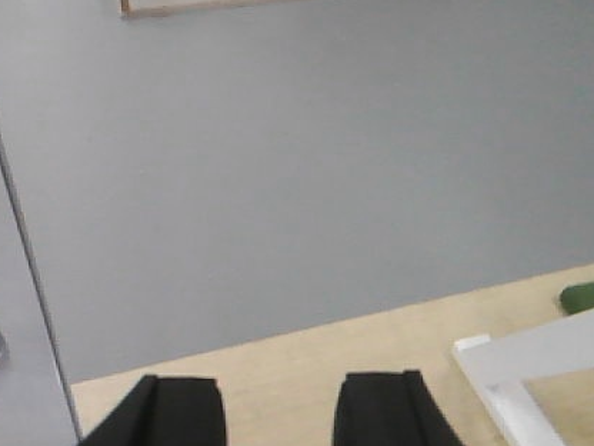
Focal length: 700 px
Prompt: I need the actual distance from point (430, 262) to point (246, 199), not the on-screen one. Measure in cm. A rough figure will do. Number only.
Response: 47

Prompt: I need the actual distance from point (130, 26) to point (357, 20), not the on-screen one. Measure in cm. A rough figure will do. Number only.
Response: 79

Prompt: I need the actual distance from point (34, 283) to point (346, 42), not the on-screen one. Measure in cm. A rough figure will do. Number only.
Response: 214

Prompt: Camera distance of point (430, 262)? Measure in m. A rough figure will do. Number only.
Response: 1.56

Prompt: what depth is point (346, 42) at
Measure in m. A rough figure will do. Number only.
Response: 2.38

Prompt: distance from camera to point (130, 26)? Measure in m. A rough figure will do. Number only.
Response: 2.45

